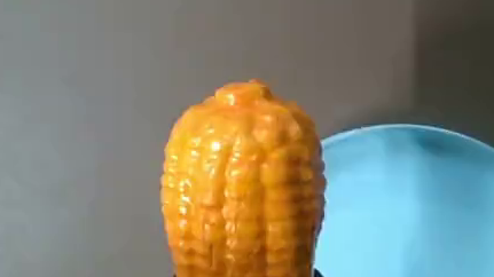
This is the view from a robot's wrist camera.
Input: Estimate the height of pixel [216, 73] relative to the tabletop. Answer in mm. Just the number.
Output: 0
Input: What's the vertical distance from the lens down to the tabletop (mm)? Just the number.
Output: 238
